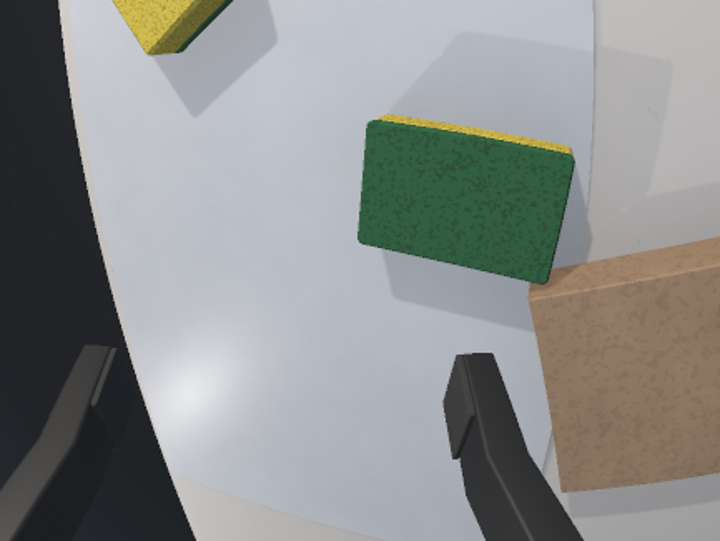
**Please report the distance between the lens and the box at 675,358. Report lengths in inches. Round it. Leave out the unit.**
8

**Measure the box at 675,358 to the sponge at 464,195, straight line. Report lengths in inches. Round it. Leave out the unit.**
5

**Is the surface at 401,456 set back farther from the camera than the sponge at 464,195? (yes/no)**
yes

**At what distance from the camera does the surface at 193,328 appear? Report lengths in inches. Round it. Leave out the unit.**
13

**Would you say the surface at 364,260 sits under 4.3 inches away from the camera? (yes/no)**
no

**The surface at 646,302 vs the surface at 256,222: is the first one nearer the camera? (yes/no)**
yes

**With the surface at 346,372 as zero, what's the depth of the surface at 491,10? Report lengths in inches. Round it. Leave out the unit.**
-4

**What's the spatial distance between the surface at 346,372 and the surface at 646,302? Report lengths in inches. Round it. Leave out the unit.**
7

